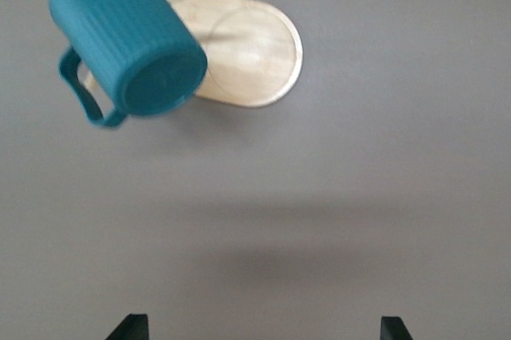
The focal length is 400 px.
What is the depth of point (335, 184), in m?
0.550
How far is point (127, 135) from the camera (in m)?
0.542
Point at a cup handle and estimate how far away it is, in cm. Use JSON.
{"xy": [69, 63], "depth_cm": 33.6}
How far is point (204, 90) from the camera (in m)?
0.528
